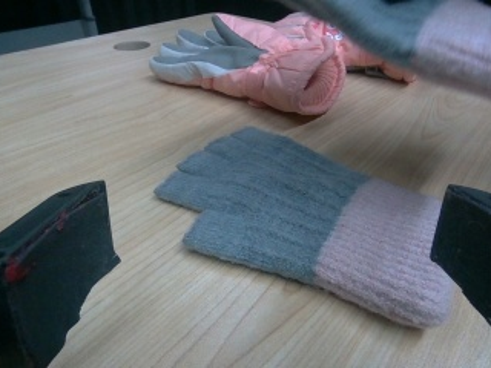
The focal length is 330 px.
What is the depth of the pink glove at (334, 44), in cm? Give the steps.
Physical size ≈ 17.1 cm
Edge pixels: (283, 18), (407, 82)
Size in the image = √((407 − 283)² + (82 − 18)²) = 140 px
Distance from the camera = focal length × physical size / size in the image = 330 × 17.1 / 140 = 40.3 cm
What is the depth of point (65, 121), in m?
0.277
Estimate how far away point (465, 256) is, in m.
0.082
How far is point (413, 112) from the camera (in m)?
0.299
